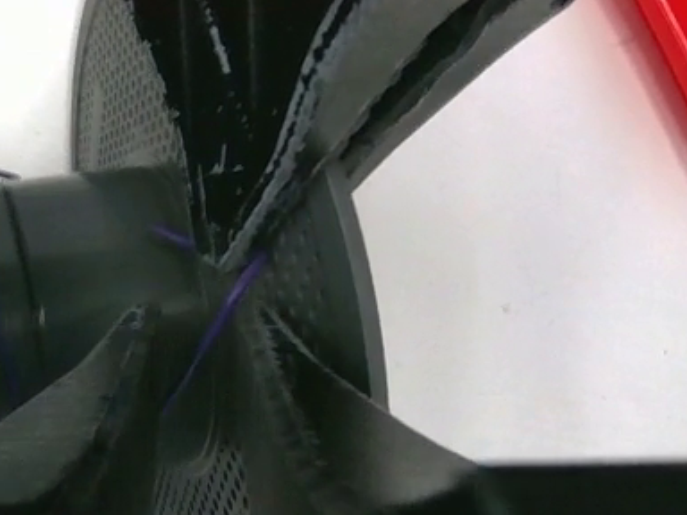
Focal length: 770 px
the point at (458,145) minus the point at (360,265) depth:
259 mm
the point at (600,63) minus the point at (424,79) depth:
324 mm
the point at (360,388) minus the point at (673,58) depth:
-288 mm
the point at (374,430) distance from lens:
89 mm
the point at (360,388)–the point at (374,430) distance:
40 mm
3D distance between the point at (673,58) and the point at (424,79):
350 mm
